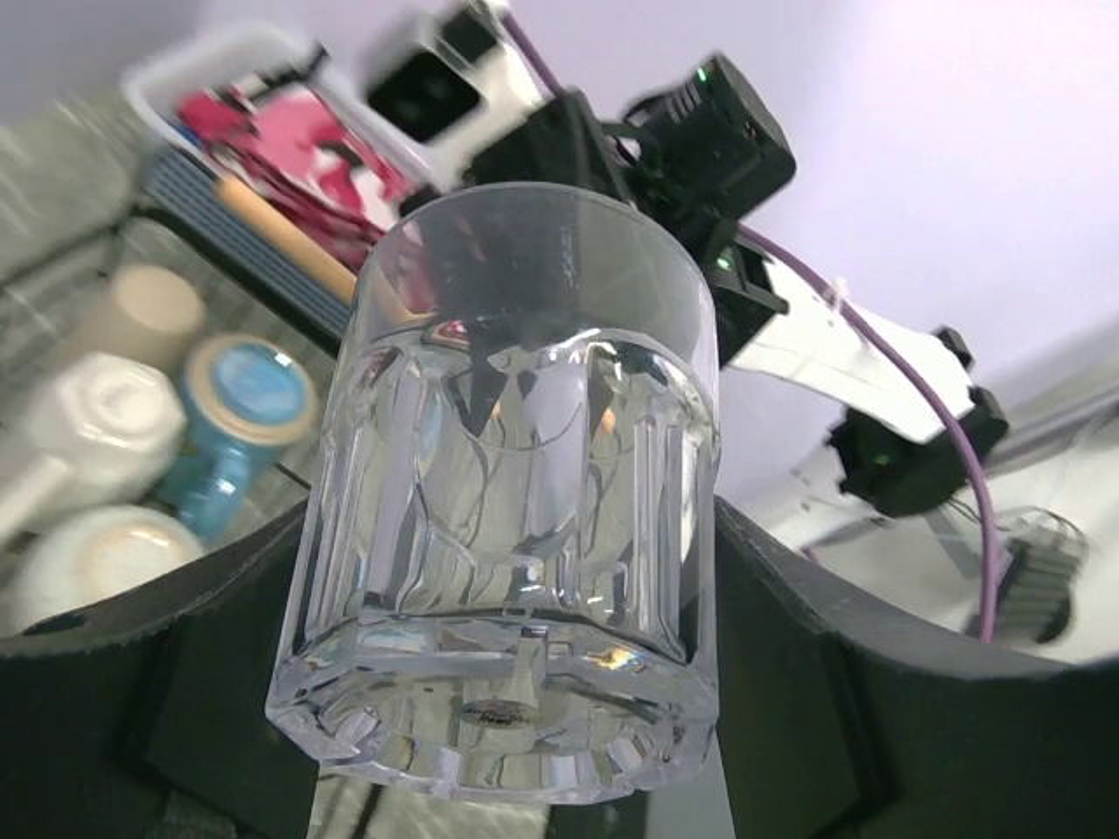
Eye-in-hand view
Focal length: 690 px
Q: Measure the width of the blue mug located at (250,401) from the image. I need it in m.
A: 0.072m
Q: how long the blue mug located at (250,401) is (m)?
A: 0.123m
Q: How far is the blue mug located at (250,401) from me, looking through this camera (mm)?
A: 438mm
